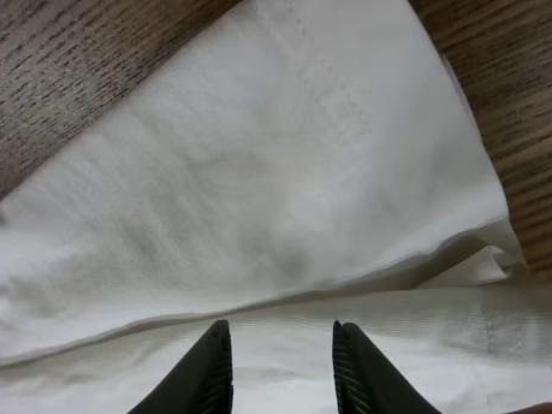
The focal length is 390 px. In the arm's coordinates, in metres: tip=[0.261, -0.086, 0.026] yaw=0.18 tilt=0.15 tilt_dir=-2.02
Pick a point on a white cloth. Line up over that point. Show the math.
White cloth: at (279, 185)
Going straight down, the gripper lands at: (300, 252)
Offset right in the picture: about -0.006 m
Offset up in the picture: about 0.022 m
Picture right, in the arm's axes = (cos(yaw), sin(yaw)) = (cos(0.18), sin(0.18)) = (0.984, 0.179)
Picture up, in the arm's axes = (-sin(yaw), cos(yaw)) = (-0.179, 0.984)
Move = offset right * picture right + offset up * picture up = -0.006 * (0.984, 0.179) + 0.022 * (-0.179, 0.984) = (-0.010, 0.021) m
Target = tip + move = (0.261, -0.086) + (-0.010, 0.021) = (0.251, -0.065) m
Length of the move = sqrt((-0.010)^2 + 0.021^2) = 0.023 m
Lined up before moving (within 0.02 m)? 0.023 >= 0.02, so no
